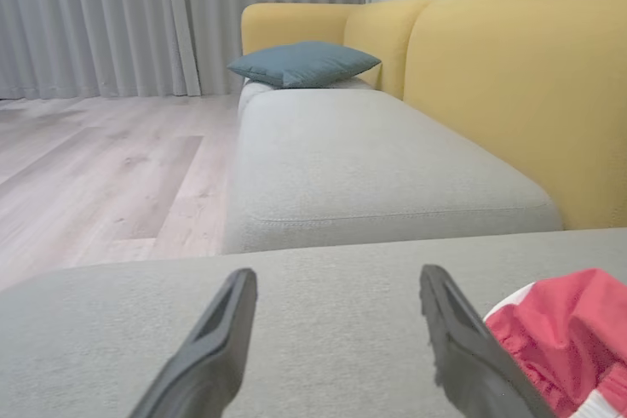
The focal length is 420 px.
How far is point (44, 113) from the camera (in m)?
2.844
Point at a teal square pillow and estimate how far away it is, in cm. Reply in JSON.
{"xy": [311, 62], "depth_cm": 162.7}
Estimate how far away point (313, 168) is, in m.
0.726
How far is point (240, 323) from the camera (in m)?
0.089
